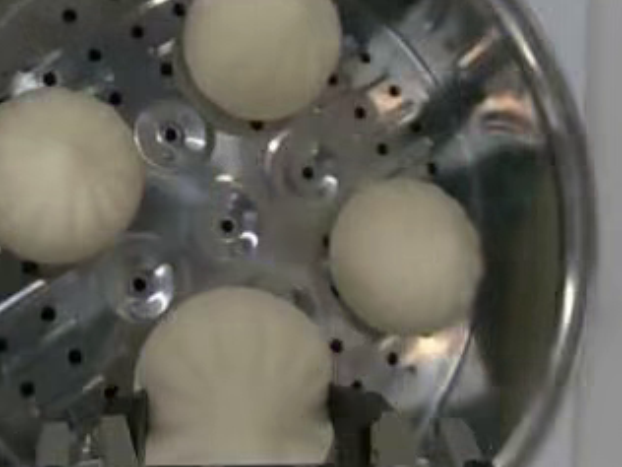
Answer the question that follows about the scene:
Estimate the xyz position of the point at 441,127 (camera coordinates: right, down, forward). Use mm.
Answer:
(65, -54, 347)

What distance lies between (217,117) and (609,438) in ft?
1.39

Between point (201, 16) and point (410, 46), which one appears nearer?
point (201, 16)

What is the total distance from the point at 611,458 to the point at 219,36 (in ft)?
1.51

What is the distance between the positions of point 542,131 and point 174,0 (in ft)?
0.59

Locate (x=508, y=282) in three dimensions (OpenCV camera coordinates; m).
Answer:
(0.089, 0.023, 0.314)

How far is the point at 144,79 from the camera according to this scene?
30.6 cm

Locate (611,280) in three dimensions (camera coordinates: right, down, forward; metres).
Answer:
(0.239, 0.039, 0.565)

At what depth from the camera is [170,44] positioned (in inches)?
12.30

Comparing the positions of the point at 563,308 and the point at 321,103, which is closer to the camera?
the point at 563,308

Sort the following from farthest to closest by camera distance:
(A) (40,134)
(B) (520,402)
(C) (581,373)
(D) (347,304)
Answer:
(C) (581,373) > (D) (347,304) > (B) (520,402) > (A) (40,134)

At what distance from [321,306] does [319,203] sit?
0.166 ft

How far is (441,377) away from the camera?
32.8cm

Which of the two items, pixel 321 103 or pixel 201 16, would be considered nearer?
pixel 201 16

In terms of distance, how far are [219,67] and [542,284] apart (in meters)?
0.17

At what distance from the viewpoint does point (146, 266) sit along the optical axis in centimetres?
29.5

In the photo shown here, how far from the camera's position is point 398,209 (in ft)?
0.98

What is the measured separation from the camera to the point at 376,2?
333mm

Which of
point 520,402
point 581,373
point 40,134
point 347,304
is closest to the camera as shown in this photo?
point 40,134

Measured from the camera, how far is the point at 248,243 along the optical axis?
0.31 metres

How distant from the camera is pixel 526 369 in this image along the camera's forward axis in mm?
285

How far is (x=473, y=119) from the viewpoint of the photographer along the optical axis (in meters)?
0.34

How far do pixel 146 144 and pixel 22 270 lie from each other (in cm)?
8.2
